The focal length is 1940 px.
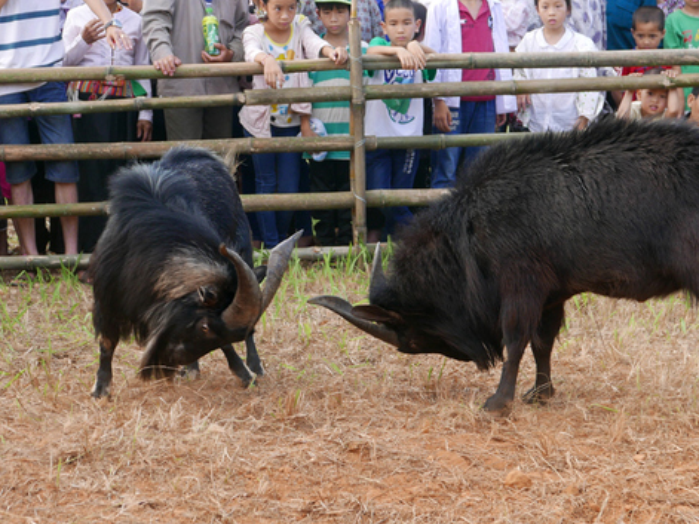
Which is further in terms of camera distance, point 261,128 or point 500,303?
point 261,128

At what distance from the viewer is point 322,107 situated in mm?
13761

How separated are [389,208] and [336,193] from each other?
45.2 inches

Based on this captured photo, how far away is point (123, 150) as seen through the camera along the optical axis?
12.7m

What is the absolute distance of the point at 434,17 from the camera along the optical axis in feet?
46.1

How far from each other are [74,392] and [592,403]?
7.98 ft

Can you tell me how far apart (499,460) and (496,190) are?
150 cm

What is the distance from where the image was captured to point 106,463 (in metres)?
7.27

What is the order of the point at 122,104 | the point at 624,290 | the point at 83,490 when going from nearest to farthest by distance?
the point at 83,490, the point at 624,290, the point at 122,104

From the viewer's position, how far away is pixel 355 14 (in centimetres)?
1237

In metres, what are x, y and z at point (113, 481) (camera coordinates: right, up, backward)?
(-0.84, -0.78, -6.93)

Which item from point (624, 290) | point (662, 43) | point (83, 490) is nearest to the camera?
point (83, 490)

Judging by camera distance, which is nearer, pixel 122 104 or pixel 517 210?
pixel 517 210

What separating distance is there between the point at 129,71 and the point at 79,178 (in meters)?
1.40

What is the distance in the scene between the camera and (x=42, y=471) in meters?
7.13

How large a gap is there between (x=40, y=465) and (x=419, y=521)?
165 cm

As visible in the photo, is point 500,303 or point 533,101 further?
point 533,101

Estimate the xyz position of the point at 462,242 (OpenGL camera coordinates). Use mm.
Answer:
(488, 83, -8374)

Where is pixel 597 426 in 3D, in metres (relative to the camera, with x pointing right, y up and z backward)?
(1.04, -0.69, -8.12)

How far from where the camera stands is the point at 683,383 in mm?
9047

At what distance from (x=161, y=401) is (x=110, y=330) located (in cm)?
39

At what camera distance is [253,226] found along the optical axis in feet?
47.5

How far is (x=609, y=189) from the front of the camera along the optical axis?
8015 mm
